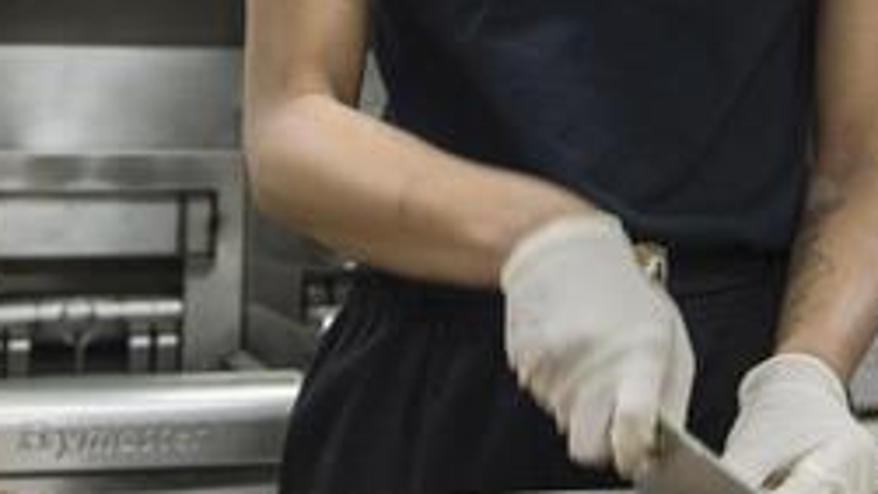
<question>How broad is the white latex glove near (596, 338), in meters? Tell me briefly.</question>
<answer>roughly 0.11 meters</answer>
